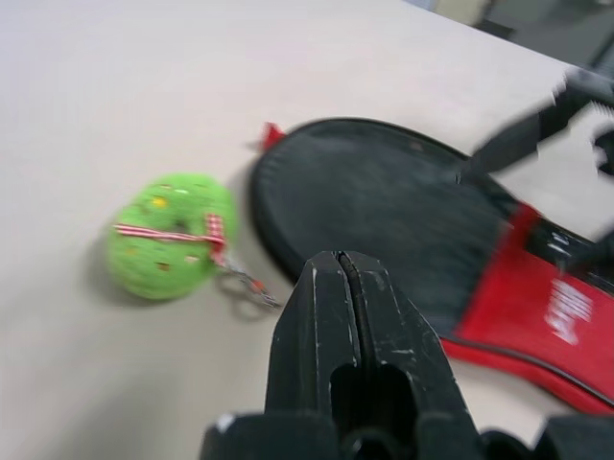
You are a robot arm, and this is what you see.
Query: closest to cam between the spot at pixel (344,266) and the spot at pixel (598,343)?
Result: spot at pixel (344,266)
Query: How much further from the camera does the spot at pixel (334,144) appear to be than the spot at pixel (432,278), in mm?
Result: 65
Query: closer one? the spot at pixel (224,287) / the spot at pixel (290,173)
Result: spot at pixel (224,287)
